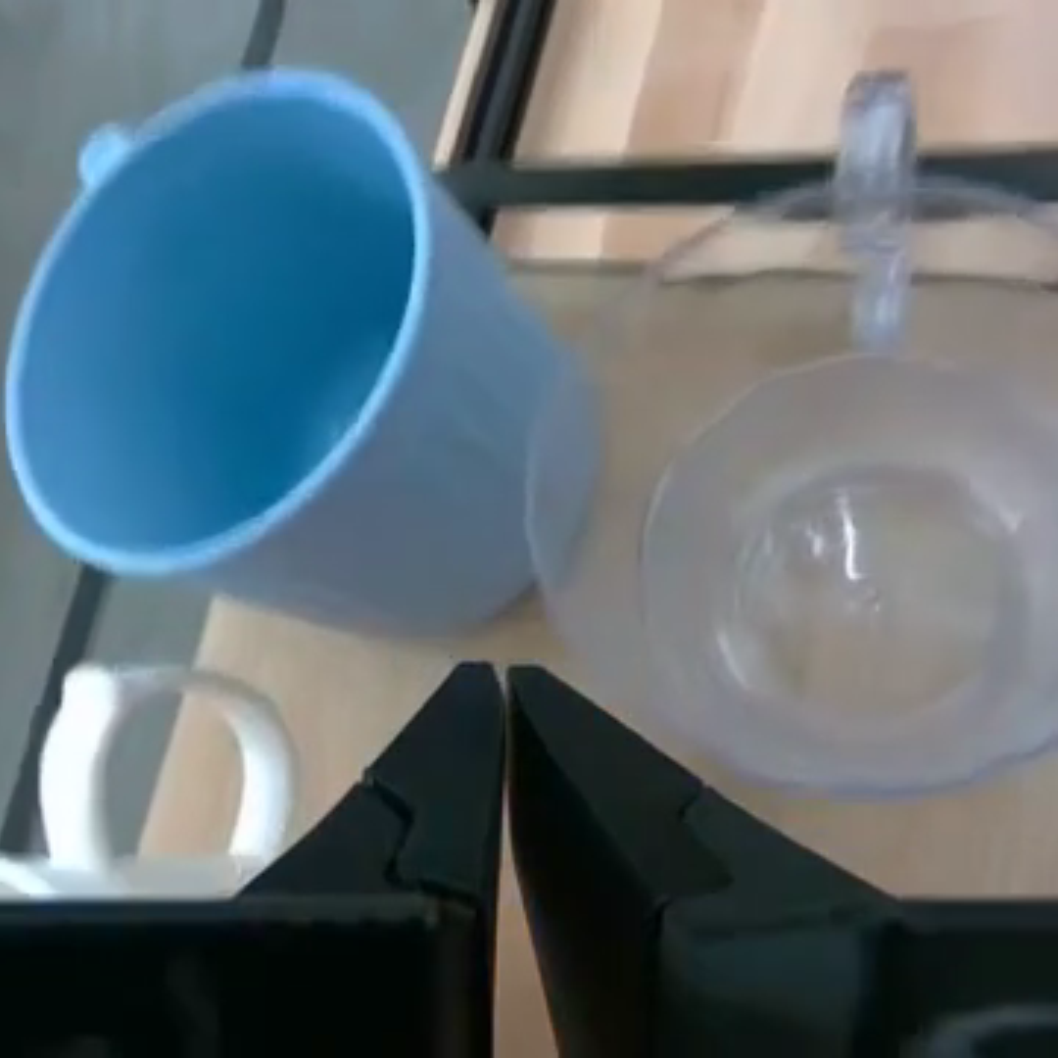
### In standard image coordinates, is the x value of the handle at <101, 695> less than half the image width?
yes

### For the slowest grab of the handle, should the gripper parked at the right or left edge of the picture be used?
right

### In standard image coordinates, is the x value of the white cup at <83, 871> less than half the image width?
yes

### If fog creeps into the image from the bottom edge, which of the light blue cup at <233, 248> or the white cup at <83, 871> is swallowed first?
the white cup

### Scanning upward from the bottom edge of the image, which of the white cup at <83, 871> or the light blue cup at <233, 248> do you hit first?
the white cup

